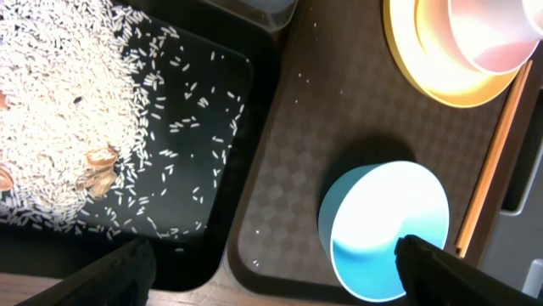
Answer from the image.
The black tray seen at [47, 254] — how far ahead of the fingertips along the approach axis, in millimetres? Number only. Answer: 64
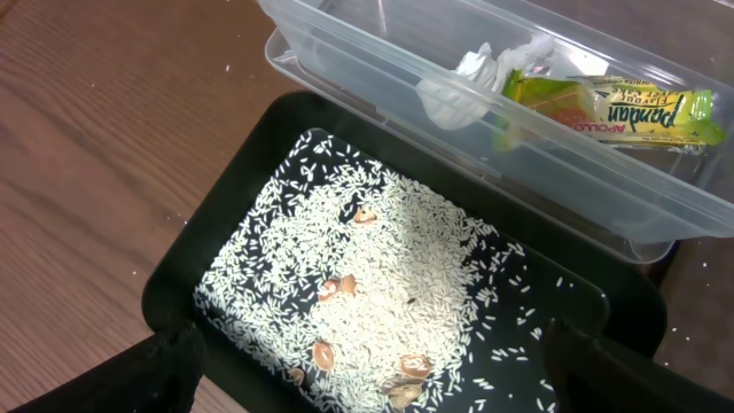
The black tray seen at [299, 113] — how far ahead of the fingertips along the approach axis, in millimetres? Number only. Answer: 203
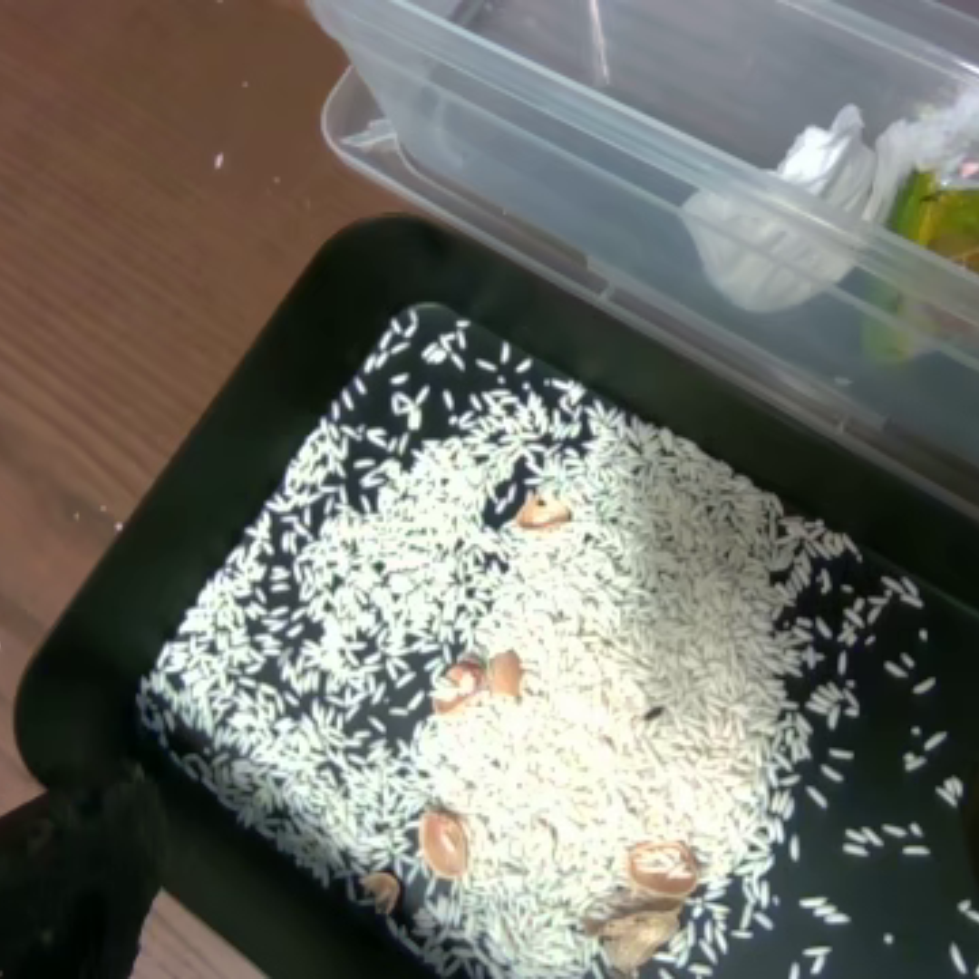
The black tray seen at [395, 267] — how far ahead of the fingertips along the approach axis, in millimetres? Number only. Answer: 206
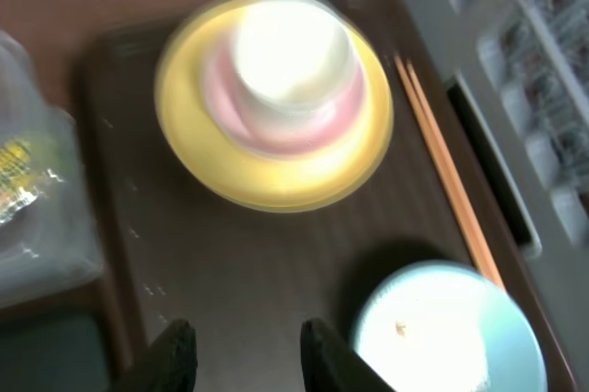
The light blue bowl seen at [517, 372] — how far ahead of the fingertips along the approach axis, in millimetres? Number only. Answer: 106
